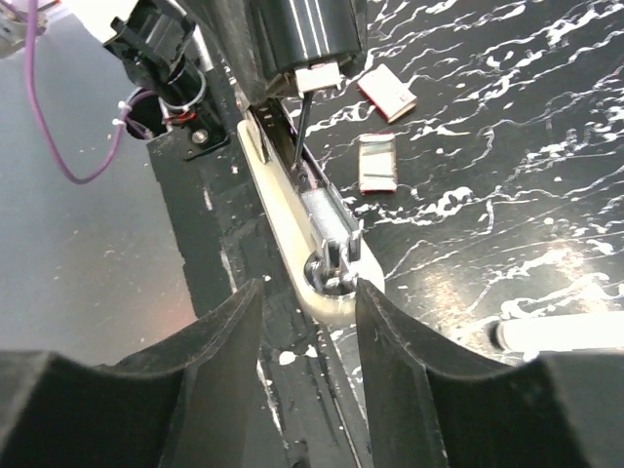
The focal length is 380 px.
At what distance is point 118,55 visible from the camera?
1.344 feet

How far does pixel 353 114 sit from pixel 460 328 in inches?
10.95

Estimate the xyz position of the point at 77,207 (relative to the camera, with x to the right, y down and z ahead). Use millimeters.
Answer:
(-323, -42, 521)

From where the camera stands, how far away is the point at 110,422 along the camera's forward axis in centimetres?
4.1

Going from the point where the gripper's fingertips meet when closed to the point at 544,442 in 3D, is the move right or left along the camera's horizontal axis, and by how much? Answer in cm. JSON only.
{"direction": "right", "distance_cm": 2.1}

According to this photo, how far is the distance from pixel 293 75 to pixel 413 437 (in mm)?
92

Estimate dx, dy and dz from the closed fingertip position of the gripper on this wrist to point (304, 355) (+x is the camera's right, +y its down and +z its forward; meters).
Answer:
(-0.007, 0.106, 0.260)

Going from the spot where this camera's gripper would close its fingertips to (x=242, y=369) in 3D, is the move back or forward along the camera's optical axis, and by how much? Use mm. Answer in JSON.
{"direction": "back", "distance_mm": 54}

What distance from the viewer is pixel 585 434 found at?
0.029m

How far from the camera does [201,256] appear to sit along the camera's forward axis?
0.463 metres

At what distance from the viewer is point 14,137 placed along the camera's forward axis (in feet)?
1.901

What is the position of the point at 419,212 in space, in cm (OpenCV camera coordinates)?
(11.9, -2.9, 42.5)

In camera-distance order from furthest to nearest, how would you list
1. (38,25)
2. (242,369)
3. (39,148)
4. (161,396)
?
(38,25) → (39,148) → (242,369) → (161,396)

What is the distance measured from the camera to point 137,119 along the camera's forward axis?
1.776ft

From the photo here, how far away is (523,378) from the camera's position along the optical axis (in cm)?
3.5

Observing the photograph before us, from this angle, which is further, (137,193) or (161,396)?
(137,193)

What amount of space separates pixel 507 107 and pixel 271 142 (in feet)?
1.225

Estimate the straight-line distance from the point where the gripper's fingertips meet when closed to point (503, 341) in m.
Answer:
0.281

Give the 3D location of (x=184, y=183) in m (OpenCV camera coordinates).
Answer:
(-0.166, -0.070, 0.496)

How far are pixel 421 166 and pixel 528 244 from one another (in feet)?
0.461

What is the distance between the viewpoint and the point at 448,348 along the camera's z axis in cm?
8.1

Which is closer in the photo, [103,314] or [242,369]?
[242,369]

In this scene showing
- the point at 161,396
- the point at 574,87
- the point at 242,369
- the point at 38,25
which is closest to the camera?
the point at 161,396

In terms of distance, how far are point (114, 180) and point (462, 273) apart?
458mm

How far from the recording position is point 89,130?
55.2cm

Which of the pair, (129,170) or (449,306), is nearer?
(449,306)

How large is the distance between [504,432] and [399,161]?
0.429m
